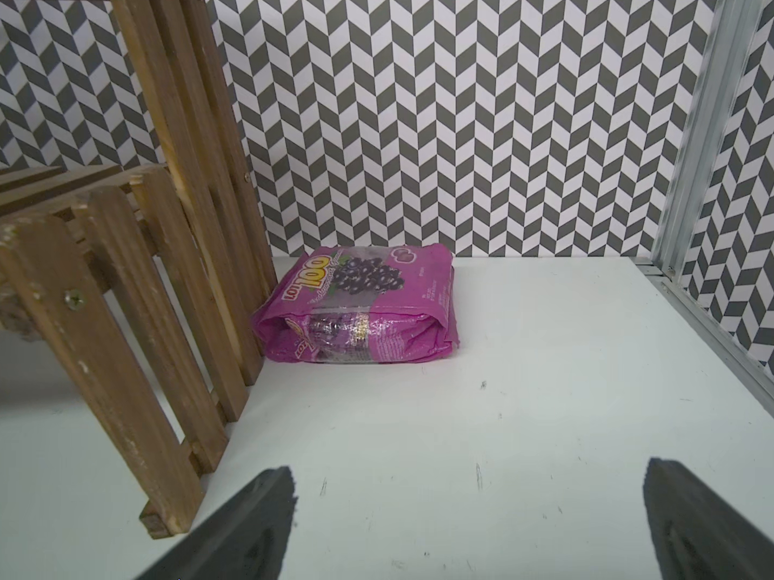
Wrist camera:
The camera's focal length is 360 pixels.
Q1. i need the depth for the purple packet near (364, 308)
(in m) Tell me briefly.
A1. I'd say 0.301 meters.

Q2. i need the depth for the rack near (83, 279)
(in m) Tell me briefly.
A2. I'd say 0.148 meters.

Q3. Is the rack near (83, 279) located at the right of the gripper, in this picture?
A3. No.

Q4. Relative to where the hand is now, is the purple packet near (364, 308) left or right? Tell me briefly.
A4. Going by the photo, left.

